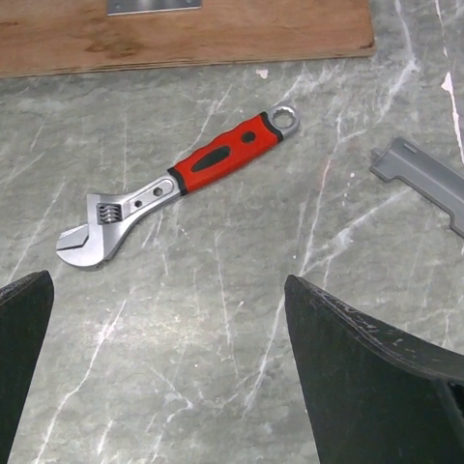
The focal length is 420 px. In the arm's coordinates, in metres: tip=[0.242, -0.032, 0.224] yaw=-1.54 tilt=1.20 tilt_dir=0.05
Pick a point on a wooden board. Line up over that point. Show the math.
Wooden board: at (20, 38)
Where the gripper would land: (189, 333)
Gap right in the picture: about -0.182 m
Gap up in the picture: about 0.302 m
Picture right, in the arm's axes = (cos(yaw), sin(yaw)) = (cos(-1.54), sin(-1.54)) = (0.031, -1.000)
Picture up, in the arm's axes = (-sin(yaw), cos(yaw)) = (1.000, 0.031)
Move = gap right * picture right + gap up * picture up = -0.182 * (0.031, -1.000) + 0.302 * (1.000, 0.031) = (0.296, 0.191) m
Target = tip + move = (0.242, -0.032) + (0.296, 0.191) = (0.538, 0.159) m
Distance to move = sqrt(0.296^2 + 0.191^2) = 0.352 m
Lined up before the move (within 0.02 m)? 0.352 >= 0.02, so no
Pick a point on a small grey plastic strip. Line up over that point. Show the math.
Small grey plastic strip: at (405, 163)
Where the gripper would land: (189, 333)
Gap right in the picture: about 0.193 m
Gap up in the picture: about 0.148 m
Picture right, in the arm's axes = (cos(yaw), sin(yaw)) = (cos(-1.54), sin(-1.54)) = (0.031, -1.000)
Picture up, in the arm's axes = (-sin(yaw), cos(yaw)) = (1.000, 0.031)
Move = gap right * picture right + gap up * picture up = 0.193 * (0.031, -1.000) + 0.148 * (1.000, 0.031) = (0.154, -0.188) m
Target = tip + move = (0.242, -0.032) + (0.154, -0.188) = (0.396, -0.220) m
Distance to move = sqrt(0.154^2 + (-0.188)^2) = 0.243 m
Lined up before the move (within 0.02 m)? 0.243 >= 0.02, so no
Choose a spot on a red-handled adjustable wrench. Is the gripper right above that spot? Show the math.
Red-handled adjustable wrench: at (89, 244)
Where the gripper would land: (189, 333)
Gap right in the picture: about -0.090 m
Gap up in the picture: about 0.076 m
Picture right, in the arm's axes = (cos(yaw), sin(yaw)) = (cos(-1.54), sin(-1.54)) = (0.031, -1.000)
Picture up, in the arm's axes = (-sin(yaw), cos(yaw)) = (1.000, 0.031)
Move = gap right * picture right + gap up * picture up = -0.090 * (0.031, -1.000) + 0.076 * (1.000, 0.031) = (0.073, 0.092) m
Target = tip + move = (0.242, -0.032) + (0.073, 0.092) = (0.315, 0.060) m
Distance to move = sqrt(0.073^2 + 0.092^2) = 0.117 m
Lined up (within 0.02 m)? 0.117 >= 0.02, so no
